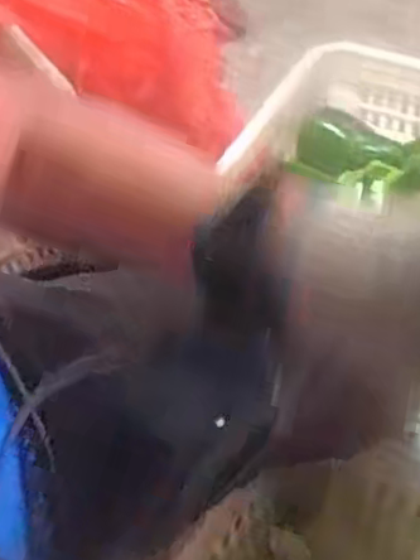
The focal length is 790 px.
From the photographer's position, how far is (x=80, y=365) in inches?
19.18

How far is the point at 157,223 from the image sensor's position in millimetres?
395

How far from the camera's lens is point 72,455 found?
1.565 feet

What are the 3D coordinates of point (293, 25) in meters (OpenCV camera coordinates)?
(0.163, -0.497, 1.505)

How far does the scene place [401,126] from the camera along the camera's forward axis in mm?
905

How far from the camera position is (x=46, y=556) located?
452 millimetres

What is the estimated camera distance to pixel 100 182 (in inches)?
15.26

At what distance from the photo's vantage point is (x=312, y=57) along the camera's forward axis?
0.861 metres

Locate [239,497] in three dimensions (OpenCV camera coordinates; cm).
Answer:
(2.2, 16.4, 62.0)

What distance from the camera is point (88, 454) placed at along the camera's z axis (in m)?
0.478

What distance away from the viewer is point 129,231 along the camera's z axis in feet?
1.315
